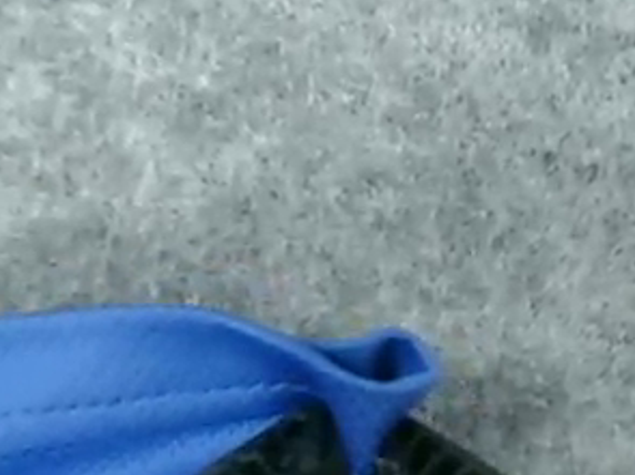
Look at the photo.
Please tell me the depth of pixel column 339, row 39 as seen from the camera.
14.0 cm.
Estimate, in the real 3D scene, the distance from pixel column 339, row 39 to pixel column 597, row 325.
5.6 cm.
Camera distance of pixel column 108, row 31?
14.0 cm.
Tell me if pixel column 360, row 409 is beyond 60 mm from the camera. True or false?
True.
